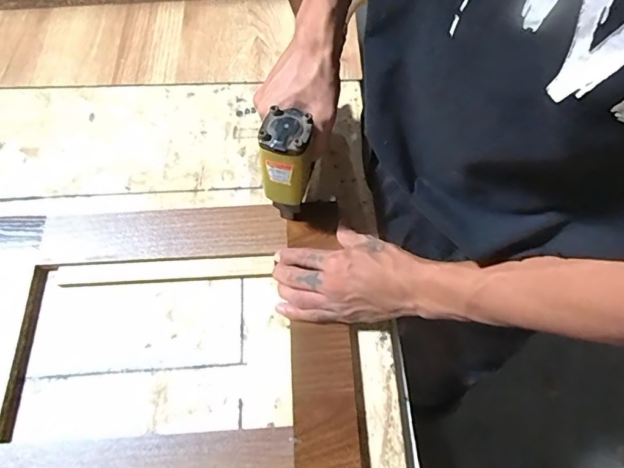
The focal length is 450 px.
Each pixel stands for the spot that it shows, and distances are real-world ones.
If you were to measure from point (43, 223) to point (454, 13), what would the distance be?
476mm

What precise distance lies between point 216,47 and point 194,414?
48.6 centimetres

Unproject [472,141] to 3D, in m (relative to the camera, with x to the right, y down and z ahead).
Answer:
(0.103, -0.060, 0.287)

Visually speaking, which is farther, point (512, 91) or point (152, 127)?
point (152, 127)

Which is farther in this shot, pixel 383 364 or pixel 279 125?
pixel 383 364

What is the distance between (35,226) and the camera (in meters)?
0.508

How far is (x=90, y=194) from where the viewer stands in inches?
21.50

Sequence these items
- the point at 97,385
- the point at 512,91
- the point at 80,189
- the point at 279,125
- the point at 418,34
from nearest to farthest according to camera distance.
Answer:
the point at 512,91
the point at 418,34
the point at 279,125
the point at 97,385
the point at 80,189

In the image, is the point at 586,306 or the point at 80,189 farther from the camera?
the point at 80,189

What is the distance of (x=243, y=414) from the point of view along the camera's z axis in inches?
17.61

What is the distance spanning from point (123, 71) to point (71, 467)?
0.484 metres

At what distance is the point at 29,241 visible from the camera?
49.8 centimetres

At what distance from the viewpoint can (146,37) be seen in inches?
25.82

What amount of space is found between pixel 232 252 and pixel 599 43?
394 mm

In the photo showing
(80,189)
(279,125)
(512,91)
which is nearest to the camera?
(512,91)

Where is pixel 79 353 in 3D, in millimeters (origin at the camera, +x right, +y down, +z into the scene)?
(-237, 121, 472)

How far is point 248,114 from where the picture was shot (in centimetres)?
59.7

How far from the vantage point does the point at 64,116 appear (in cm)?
59.4

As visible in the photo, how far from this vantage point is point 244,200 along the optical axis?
546 millimetres

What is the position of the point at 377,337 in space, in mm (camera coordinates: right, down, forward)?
(68, 107, 477)

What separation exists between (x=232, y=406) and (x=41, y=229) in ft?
0.939

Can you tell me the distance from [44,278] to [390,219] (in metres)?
0.376

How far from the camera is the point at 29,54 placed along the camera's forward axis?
64.1cm
